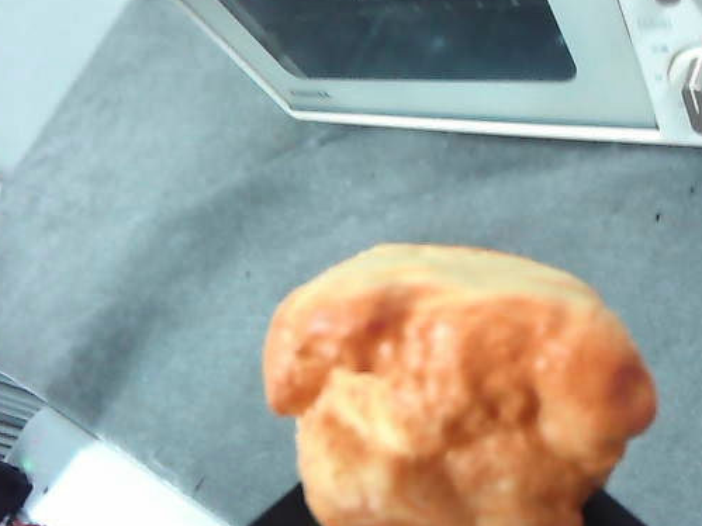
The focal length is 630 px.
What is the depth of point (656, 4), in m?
0.254
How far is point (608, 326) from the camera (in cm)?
8.1
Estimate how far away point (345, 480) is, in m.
0.075
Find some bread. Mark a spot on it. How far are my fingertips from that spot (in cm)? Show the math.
Where the fingertips would meet: pixel (446, 455), depth: about 12.3 cm
Bread: pixel (466, 388), depth: about 7.4 cm
Forward = object depth - fingertip depth = 7.4 - 12.3 = -4.9 cm
Right of the fingertips: about 0.2 cm
Down from the fingertips: about -2.0 cm
Distance = sqrt(forward^2 + right^2 + down^2) = sqrt((-4.9)^2 + 0.2^2 + (-2.0)^2) = 5.3 cm
